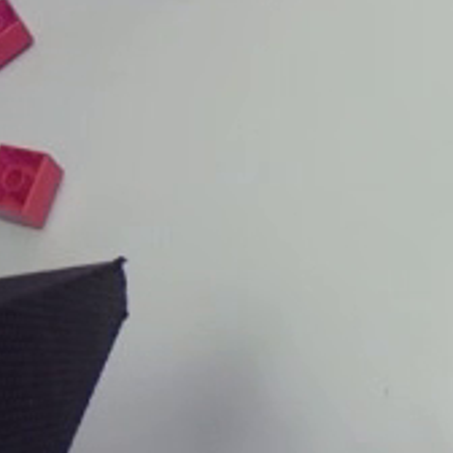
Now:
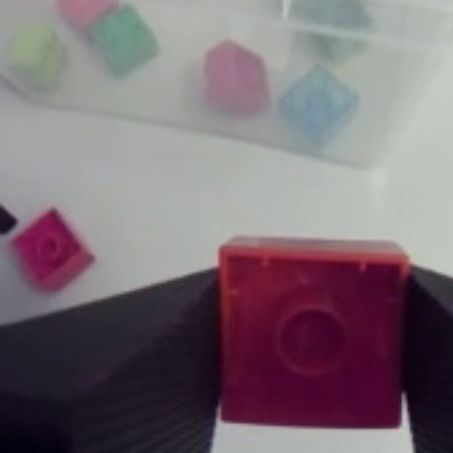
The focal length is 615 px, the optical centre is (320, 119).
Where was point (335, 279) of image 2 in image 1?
moved
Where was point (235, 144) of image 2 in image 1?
out of view
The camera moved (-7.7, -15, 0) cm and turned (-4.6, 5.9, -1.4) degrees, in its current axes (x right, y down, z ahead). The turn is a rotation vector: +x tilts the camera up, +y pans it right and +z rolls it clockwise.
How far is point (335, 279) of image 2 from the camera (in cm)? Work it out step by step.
Same point in image 1: it moved, so can't triangulate
Estimated depth ≈ 9.4 cm
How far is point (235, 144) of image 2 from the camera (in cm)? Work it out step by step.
Same point in image 1: out of view, so can't triangulate
Estimated depth ≈ 34.6 cm
